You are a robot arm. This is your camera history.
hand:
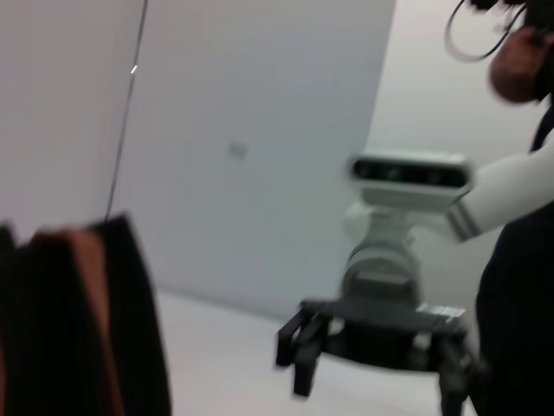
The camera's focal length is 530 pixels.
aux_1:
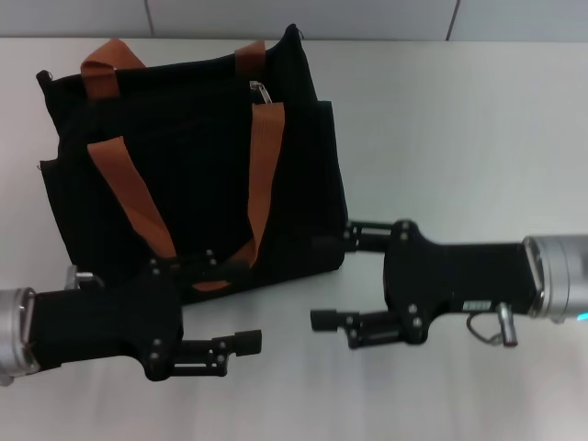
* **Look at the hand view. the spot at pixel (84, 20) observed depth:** 82 cm
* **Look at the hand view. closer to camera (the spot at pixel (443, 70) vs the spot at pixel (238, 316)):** the spot at pixel (238, 316)
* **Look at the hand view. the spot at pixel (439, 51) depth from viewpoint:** 187 cm
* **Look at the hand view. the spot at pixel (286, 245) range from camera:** 104 cm
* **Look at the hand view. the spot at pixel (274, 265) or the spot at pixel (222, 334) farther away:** the spot at pixel (274, 265)
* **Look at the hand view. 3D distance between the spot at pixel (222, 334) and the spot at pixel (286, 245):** 23 cm
